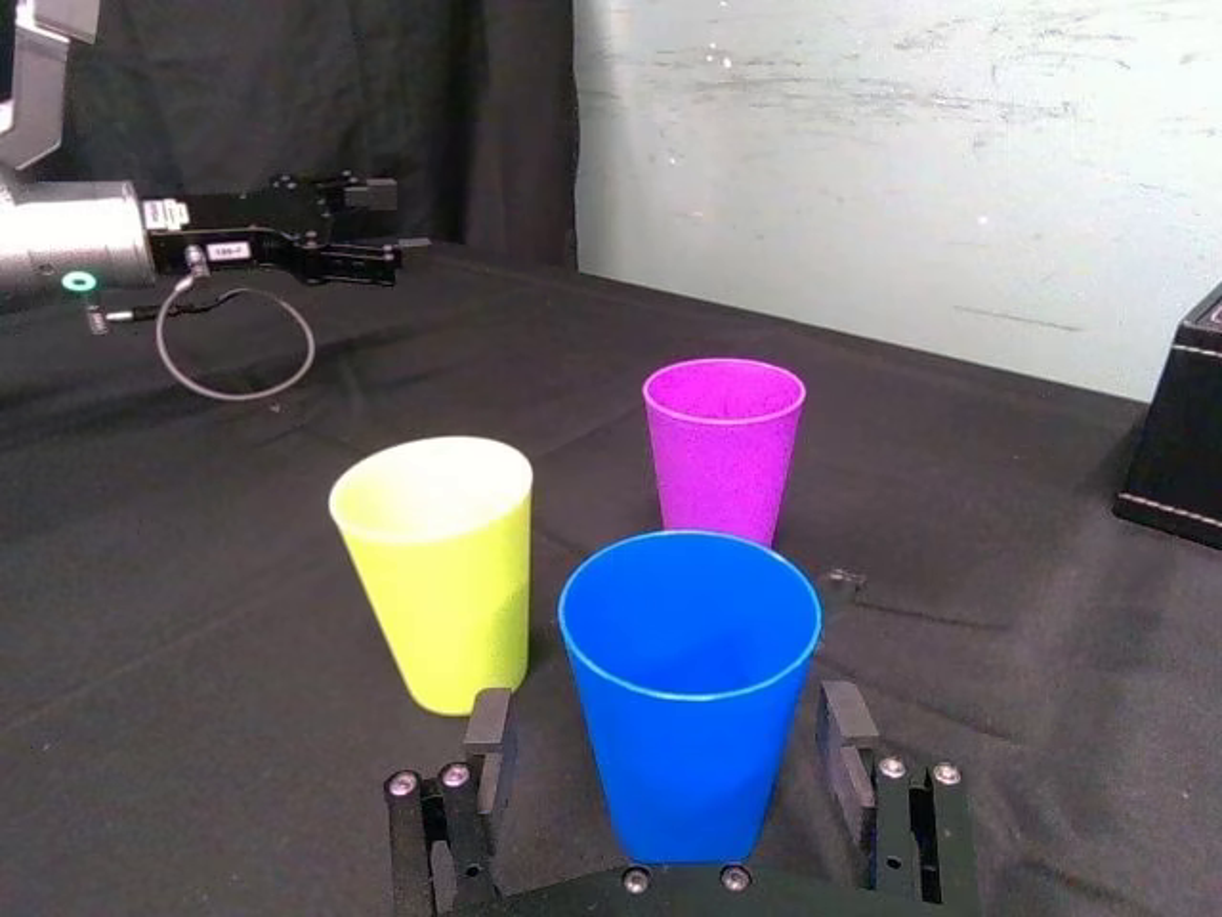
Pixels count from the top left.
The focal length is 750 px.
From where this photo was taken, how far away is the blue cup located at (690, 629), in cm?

22.7cm

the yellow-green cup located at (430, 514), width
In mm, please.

52mm

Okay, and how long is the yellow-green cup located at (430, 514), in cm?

9.3cm

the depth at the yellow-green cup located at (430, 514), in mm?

269mm

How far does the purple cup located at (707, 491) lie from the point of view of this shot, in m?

0.290m

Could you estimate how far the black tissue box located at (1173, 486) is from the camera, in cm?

33.1cm

